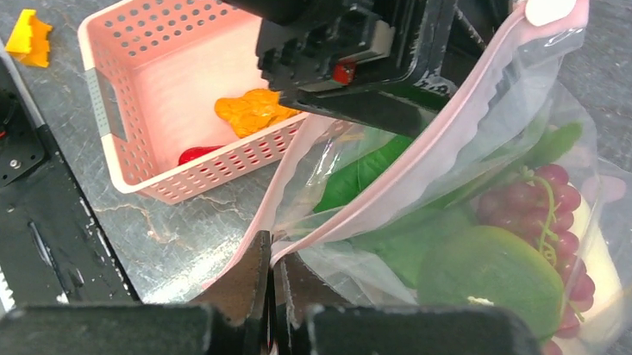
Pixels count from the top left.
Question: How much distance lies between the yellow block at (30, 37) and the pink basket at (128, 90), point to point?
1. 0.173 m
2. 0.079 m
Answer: 1

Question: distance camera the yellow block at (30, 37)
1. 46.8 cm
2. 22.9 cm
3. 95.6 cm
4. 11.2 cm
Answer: 1

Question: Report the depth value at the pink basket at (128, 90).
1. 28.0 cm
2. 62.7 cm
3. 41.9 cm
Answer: 3

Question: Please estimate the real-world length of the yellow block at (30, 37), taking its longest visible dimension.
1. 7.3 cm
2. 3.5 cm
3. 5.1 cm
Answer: 1

